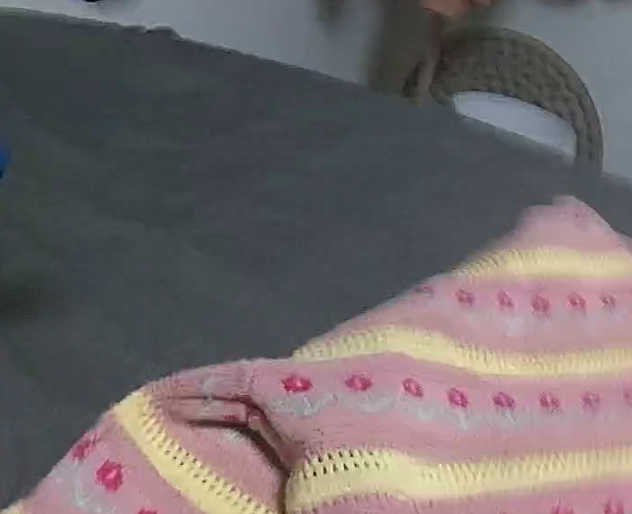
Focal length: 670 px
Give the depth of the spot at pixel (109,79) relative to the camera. I'd say 46.7 cm.
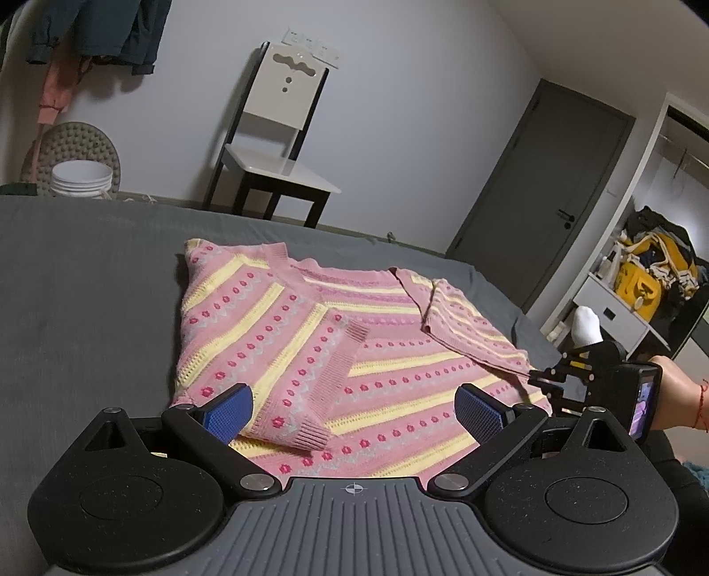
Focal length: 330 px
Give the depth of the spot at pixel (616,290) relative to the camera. I'd say 142.9 cm.
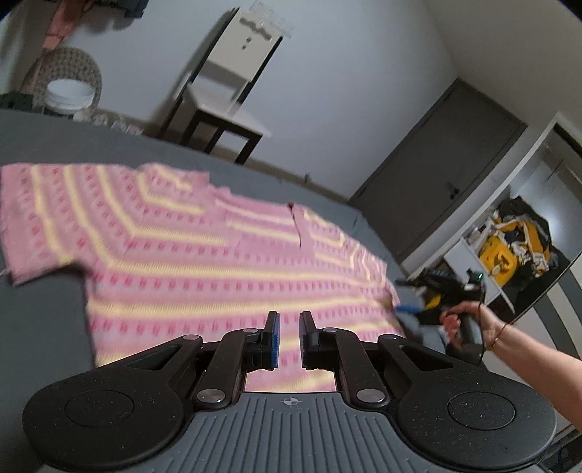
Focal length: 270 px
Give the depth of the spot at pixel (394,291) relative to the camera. I'd say 60.7 cm.
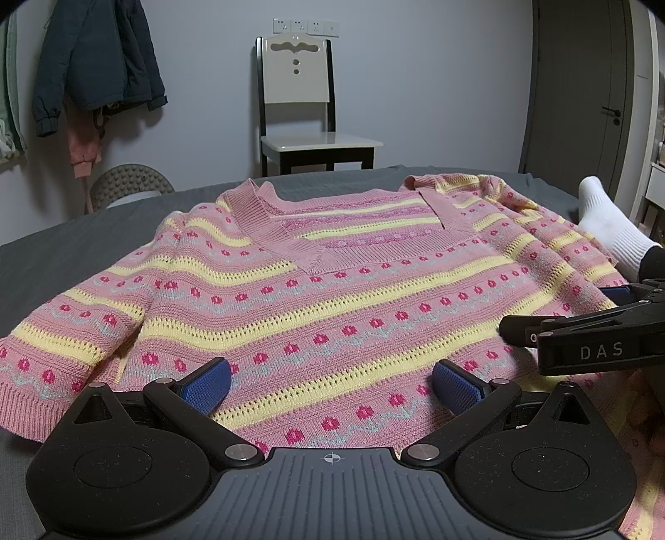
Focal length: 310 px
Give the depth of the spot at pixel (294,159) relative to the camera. I'd say 103.6 cm.
